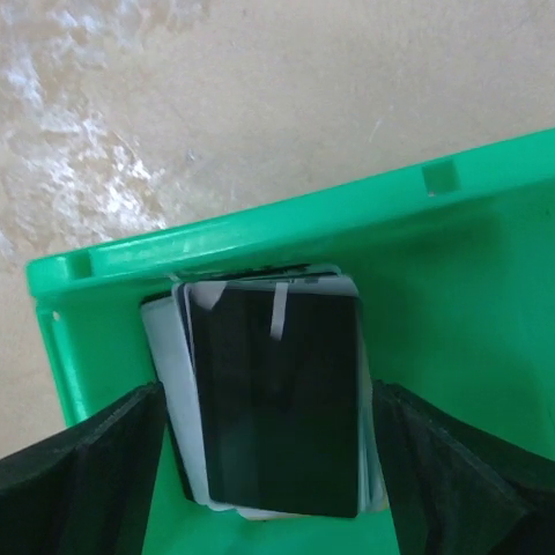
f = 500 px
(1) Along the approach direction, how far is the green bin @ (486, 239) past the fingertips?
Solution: 0.054m
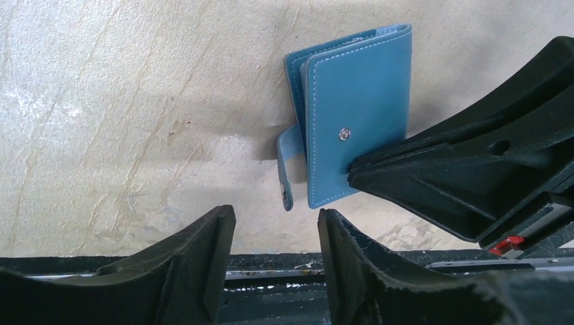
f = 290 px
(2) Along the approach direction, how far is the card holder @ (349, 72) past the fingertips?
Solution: 0.056m
